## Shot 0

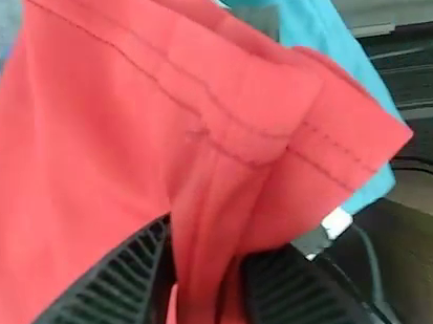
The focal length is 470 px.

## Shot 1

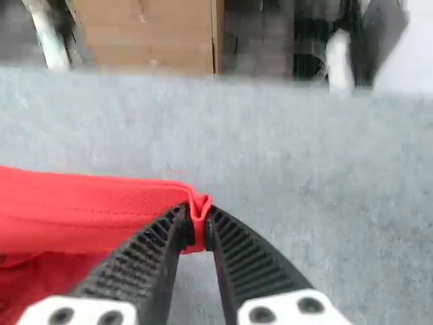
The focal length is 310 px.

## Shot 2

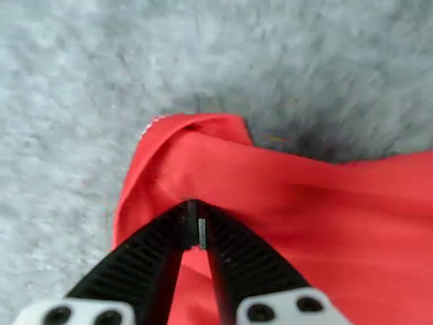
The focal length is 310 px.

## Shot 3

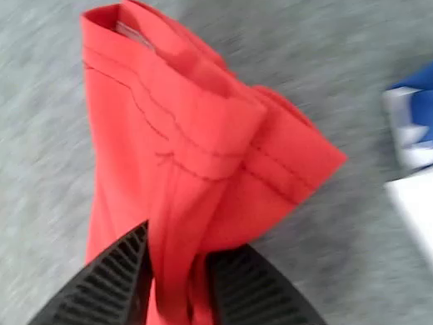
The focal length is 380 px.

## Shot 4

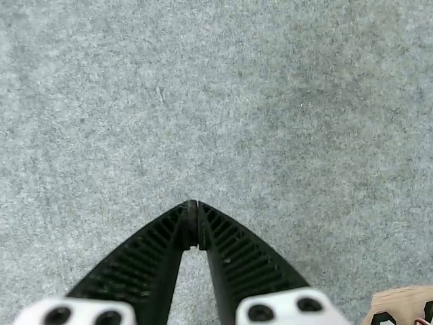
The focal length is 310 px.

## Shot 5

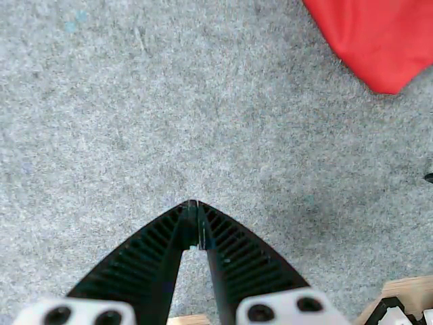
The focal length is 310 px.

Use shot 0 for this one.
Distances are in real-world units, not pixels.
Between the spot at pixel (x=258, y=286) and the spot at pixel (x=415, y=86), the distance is 44.3 inches.
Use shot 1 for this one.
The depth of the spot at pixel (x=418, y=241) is 11.8 inches.
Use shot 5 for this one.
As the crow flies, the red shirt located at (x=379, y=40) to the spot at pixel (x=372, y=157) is 3.3 inches.
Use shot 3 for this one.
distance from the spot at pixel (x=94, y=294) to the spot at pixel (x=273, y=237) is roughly 5.5 inches
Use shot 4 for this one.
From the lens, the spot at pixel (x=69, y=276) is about 11.5 inches away.
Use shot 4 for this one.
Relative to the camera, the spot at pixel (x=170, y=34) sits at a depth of 11.6 inches.
